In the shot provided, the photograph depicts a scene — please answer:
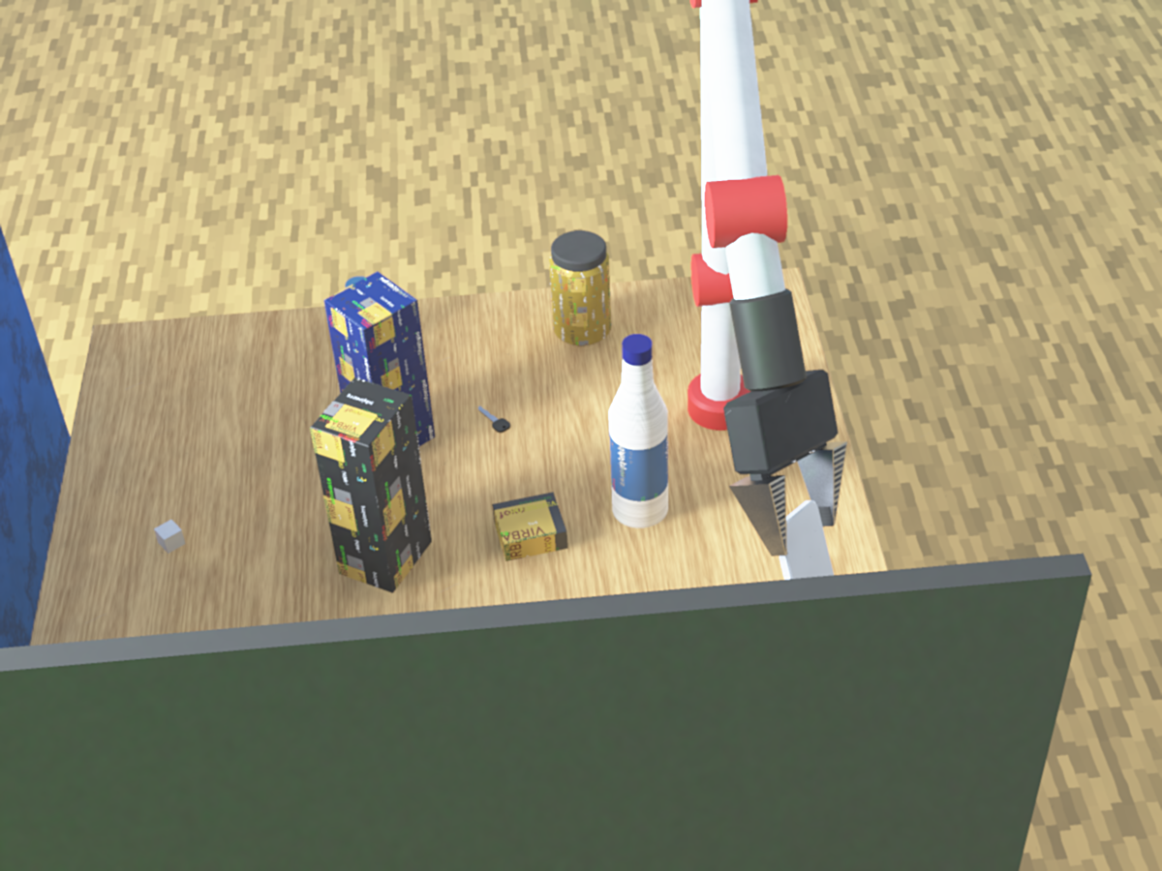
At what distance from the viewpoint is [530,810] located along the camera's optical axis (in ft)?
4.215

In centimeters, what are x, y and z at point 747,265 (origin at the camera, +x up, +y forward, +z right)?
(14.1, 141.5, 13.8)

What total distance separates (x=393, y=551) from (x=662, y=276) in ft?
5.913

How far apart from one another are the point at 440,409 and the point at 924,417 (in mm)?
1389

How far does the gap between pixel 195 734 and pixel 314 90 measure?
3.024 m

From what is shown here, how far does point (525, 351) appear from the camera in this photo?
2.036 m

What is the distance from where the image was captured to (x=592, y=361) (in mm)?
2019

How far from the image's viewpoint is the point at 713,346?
1858 millimetres

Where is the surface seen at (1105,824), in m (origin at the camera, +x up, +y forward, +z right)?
(-0.562, 2.465, 0.757)

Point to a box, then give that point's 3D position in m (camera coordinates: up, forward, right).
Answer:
(373, 483), at (-0.046, 1.652, -0.201)

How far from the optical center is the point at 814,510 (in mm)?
1483

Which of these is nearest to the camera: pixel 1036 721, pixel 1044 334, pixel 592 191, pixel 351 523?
pixel 1036 721

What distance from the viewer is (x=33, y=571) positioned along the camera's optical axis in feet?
6.634

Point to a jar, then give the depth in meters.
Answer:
[580, 287], 1.973 meters

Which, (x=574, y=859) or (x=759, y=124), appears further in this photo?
(x=759, y=124)

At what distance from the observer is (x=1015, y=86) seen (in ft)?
12.839

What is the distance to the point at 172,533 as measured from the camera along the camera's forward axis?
1.806m

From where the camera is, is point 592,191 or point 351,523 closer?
point 351,523

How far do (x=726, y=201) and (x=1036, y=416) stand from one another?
1.849 m
